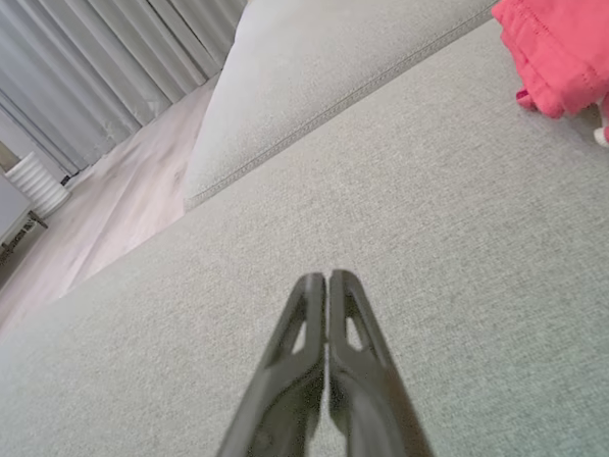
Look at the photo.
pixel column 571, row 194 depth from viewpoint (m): 0.205
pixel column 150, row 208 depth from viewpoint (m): 2.067
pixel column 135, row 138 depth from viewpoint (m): 3.714
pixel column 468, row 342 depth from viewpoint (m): 0.185
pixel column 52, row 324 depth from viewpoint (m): 0.474
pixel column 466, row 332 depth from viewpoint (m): 0.188
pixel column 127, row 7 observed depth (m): 3.564
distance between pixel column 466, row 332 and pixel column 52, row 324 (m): 0.416
